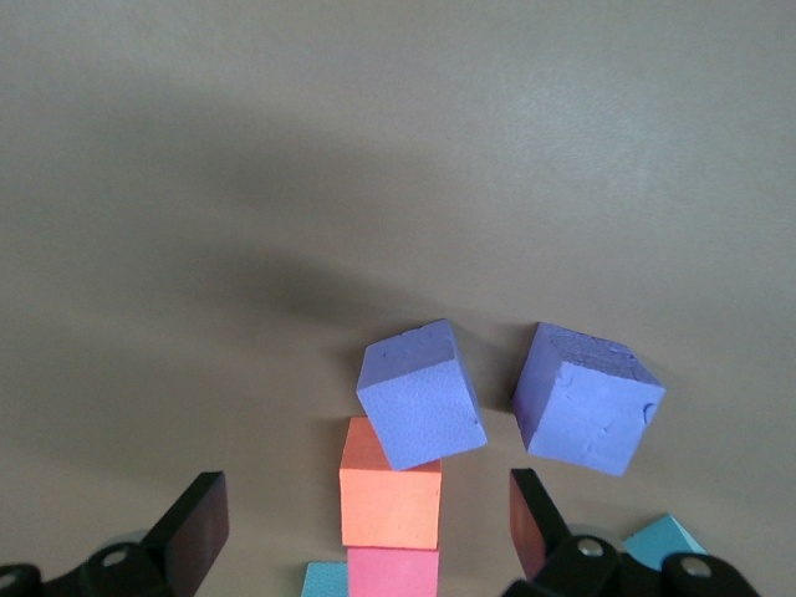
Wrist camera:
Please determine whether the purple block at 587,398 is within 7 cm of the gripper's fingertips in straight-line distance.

No

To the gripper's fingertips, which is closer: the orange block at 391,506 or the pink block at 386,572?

The orange block

